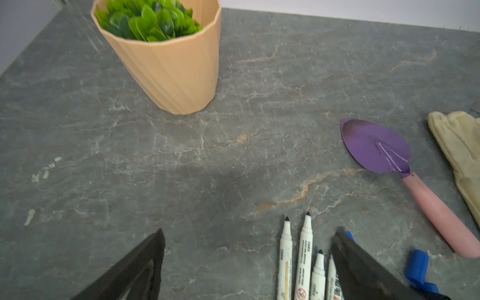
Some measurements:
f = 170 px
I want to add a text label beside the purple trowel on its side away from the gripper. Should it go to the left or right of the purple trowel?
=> Right.
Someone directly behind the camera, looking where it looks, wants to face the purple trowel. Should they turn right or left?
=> Right.
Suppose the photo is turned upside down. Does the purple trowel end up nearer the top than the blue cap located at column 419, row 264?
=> No.
